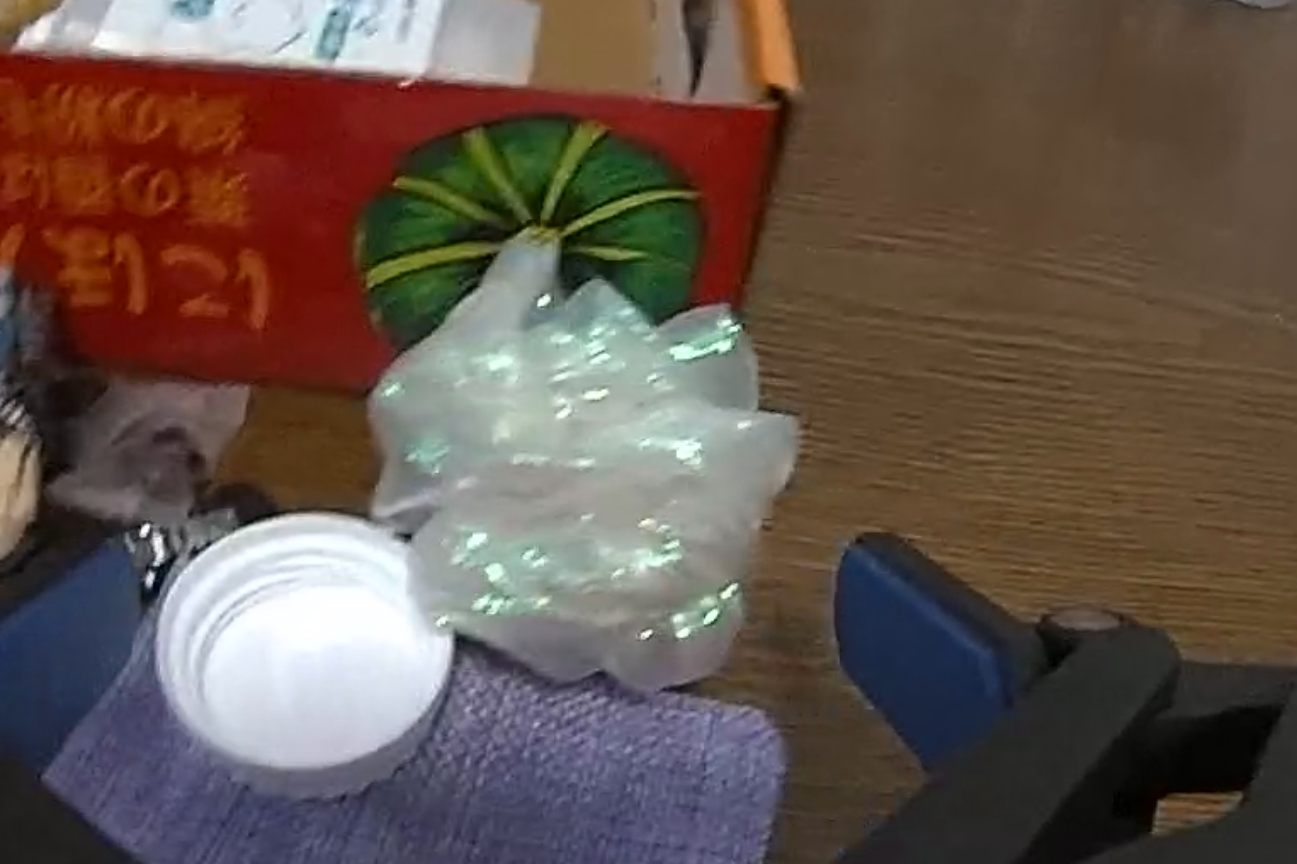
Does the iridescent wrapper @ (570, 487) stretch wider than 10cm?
no

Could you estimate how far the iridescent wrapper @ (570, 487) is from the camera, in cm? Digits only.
16.1

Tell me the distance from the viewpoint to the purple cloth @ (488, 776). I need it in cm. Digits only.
16.5

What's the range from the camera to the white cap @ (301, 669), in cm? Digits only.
16.3

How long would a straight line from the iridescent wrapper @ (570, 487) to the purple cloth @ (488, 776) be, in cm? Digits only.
4.4

